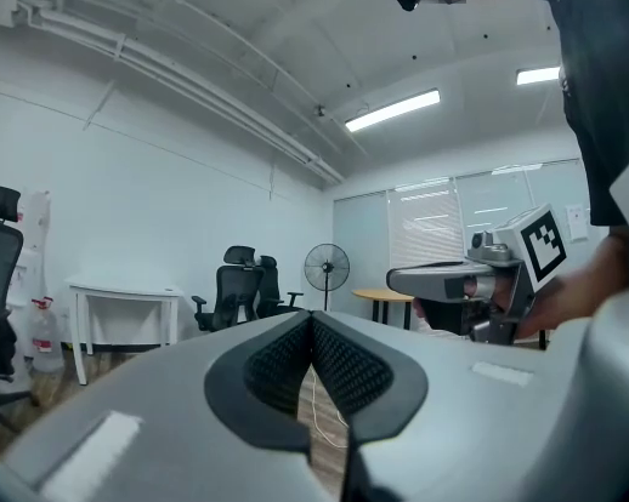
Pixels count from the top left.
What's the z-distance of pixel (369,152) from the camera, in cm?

Around 294.4 centimeters.

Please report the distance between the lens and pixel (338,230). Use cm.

327.2 centimeters or so.

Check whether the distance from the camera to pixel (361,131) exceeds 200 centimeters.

yes

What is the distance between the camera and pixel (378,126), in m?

About 2.550 meters.

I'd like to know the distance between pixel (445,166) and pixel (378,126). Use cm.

About 125.4 centimeters apart.

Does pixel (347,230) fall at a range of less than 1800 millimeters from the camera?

no

